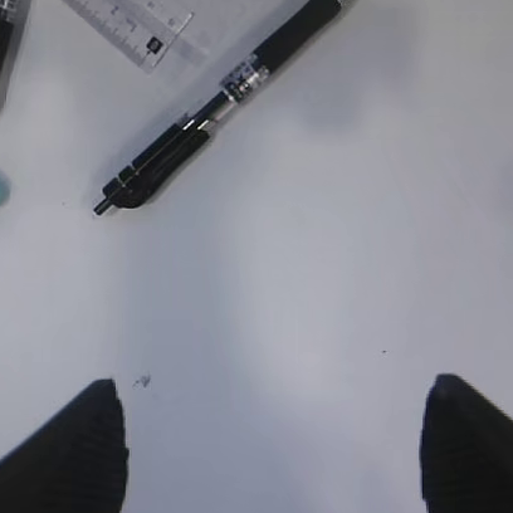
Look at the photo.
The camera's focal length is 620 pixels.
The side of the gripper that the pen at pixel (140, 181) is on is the left.
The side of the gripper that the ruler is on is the left.
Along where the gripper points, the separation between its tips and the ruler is 155 mm.
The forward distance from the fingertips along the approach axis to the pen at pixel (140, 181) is 151 mm.
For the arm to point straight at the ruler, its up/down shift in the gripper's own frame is 61 mm up.
